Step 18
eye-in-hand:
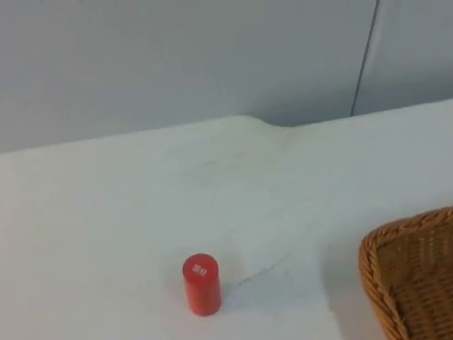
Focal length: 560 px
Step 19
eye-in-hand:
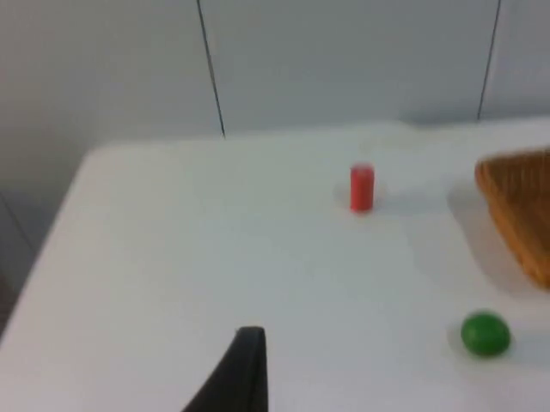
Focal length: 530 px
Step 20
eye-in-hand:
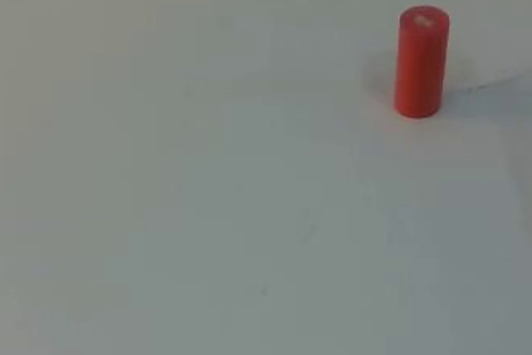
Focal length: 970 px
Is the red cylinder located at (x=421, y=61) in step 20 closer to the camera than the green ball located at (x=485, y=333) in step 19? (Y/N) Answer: N
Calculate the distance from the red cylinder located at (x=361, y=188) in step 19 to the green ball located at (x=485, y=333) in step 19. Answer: 23.6 centimeters
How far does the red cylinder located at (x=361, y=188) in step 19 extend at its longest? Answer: 6.4 centimeters
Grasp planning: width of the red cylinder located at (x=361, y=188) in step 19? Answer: 2.9 centimeters
